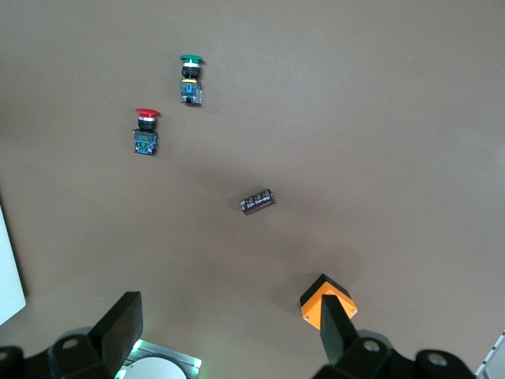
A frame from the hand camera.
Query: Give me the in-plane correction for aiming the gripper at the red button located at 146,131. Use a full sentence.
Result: Before approaching the red button located at 146,131, the arm must first move 17.7 cm to the left and 12.0 cm up.
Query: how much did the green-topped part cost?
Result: i can't tell its price from the photo.
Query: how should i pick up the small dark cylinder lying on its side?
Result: grip it gently around its sides
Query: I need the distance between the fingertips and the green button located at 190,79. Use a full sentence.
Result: Right now, the green button located at 190,79 is 43.2 cm from the gripper tips.
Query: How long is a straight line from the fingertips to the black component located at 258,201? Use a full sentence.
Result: From the fingertips, the distance to the black component located at 258,201 comes to 40.3 cm.
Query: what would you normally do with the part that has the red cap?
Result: press it as a button
